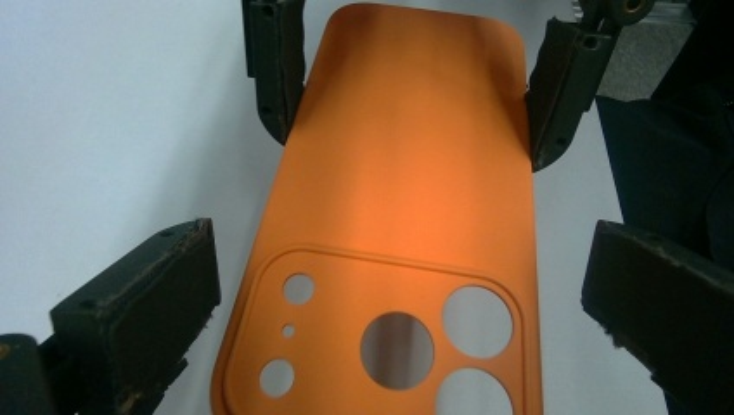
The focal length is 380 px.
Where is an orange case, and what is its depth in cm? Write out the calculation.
Position in the image: (399, 217)
Opposite edges: (267, 209), (532, 209)
Span in the image = 532 − 267 = 265 px
Actual span ≈ 6.4 cm
Distance from the camera = focal length × actual span ÷ span in the image = 380 × 6.4 ÷ 265 = 9.2 cm
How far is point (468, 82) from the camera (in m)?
0.115
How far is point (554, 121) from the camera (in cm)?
9.3
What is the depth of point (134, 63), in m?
0.222
